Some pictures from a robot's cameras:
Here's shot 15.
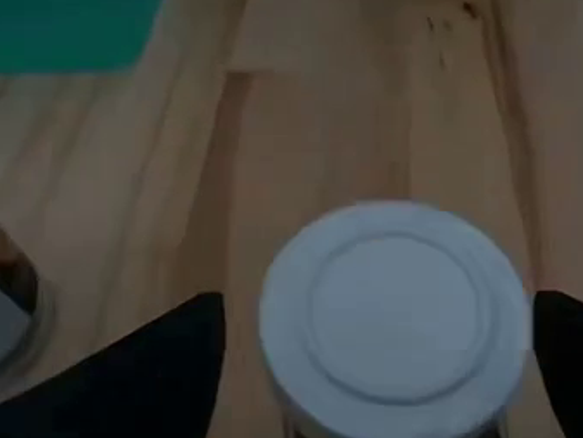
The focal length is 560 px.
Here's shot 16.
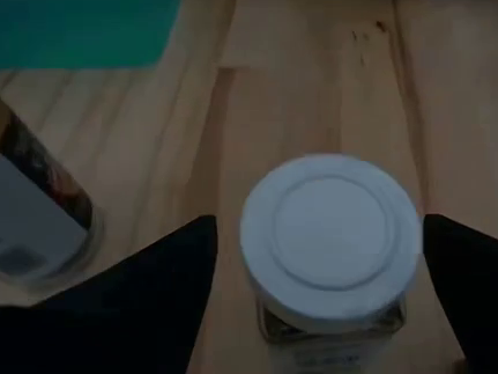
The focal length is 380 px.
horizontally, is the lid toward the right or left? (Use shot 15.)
right

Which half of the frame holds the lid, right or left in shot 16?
right

